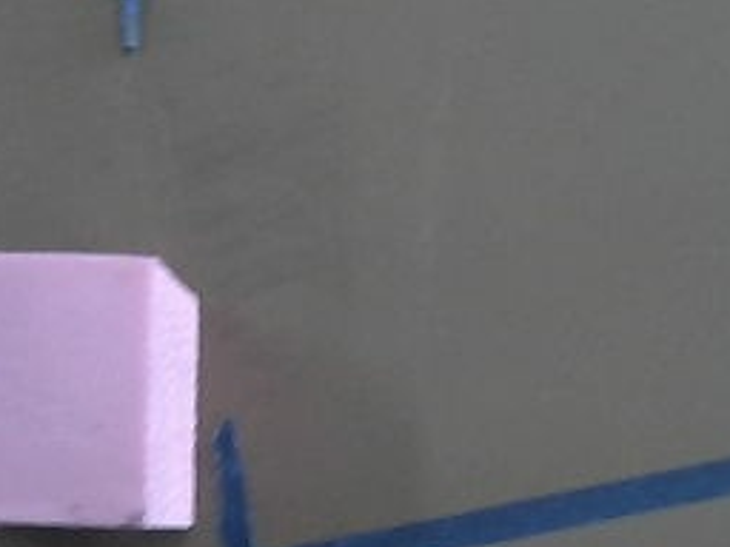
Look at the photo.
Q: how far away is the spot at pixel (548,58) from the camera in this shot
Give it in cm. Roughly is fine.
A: Approximately 36 cm.
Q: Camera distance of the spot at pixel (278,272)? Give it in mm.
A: Maybe 353 mm.
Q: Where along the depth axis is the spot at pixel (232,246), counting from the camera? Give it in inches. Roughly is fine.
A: Looks like 14 in.
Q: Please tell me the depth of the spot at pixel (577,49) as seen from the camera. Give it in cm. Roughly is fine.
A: About 36 cm from the camera.
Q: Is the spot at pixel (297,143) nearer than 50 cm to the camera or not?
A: yes
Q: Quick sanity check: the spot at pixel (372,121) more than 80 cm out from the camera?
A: no
